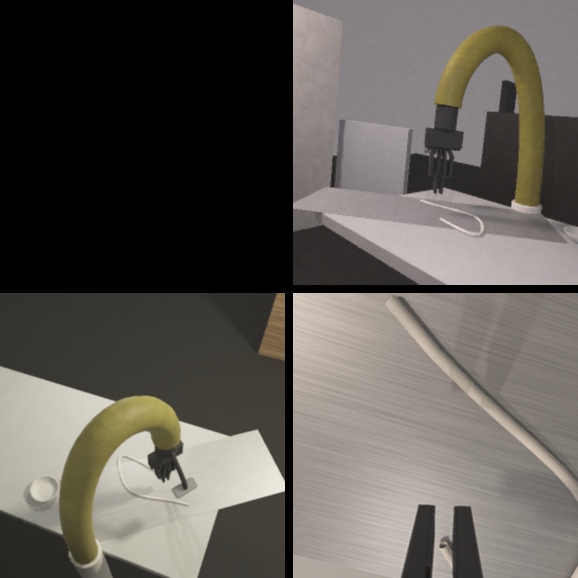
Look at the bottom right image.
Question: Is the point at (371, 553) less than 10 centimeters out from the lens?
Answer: no

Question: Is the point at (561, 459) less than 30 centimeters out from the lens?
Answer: yes

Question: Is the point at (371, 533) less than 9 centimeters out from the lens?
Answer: no

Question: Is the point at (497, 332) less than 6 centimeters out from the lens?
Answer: no

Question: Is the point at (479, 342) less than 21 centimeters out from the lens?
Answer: yes

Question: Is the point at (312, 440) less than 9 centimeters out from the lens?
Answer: no

